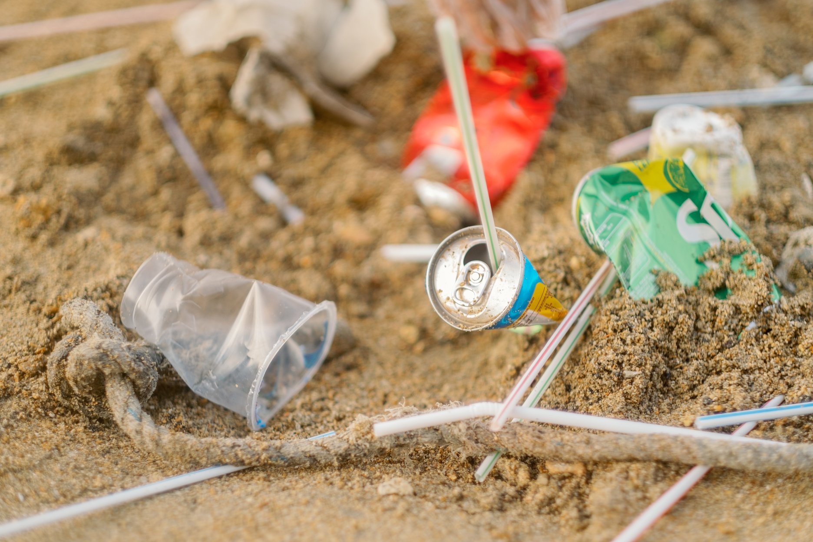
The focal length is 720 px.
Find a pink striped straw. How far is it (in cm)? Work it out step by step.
Position in the image: (549, 348)
Edges: (492, 429), (609, 260)
Apparent size = √((609 - 492)² + (429 - 260)²) = 206 px
Actual size ≈ 11.2 cm
Distance = focal length · actual size / apparent size = 720 · 11.2 / 206 = 39.1 cm
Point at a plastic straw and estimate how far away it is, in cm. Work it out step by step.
Position in the image: (548, 418)
Edges: (379, 422), (782, 444)
Apparent size = √((782 - 379)² + (444 - 422)²) = 404 px
Actual size ≈ 20.1 cm
Distance = focal length · actual size / apparent size = 720 · 20.1 / 404 = 35.8 cm
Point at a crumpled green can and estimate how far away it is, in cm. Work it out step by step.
Position in the image: (653, 222)
Edges: (575, 193), (778, 290)
Apparent size = √((778 - 575)² + (290 - 193)²) = 225 px
Actual size ≈ 13.0 cm
Distance = focal length · actual size / apparent size = 720 · 13.0 / 225 = 41.6 cm
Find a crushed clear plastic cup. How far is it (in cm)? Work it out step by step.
Position in the image: (228, 334)
Edges: (127, 289), (315, 371)
Apparent size = √((315 - 127)² + (371 - 289)²) = 205 px
Actual size ≈ 12.3 cm
Distance = focal length · actual size / apparent size = 720 · 12.3 / 205 = 43.2 cm
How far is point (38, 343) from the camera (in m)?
0.415
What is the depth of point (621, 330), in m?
0.400
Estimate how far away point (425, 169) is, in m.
0.613
